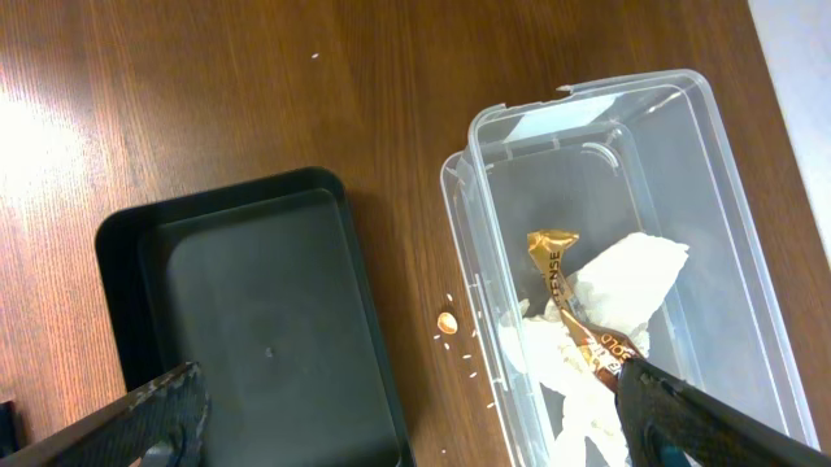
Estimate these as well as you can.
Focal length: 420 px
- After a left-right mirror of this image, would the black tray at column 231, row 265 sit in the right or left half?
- Right
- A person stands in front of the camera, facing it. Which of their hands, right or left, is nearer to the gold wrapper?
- Left
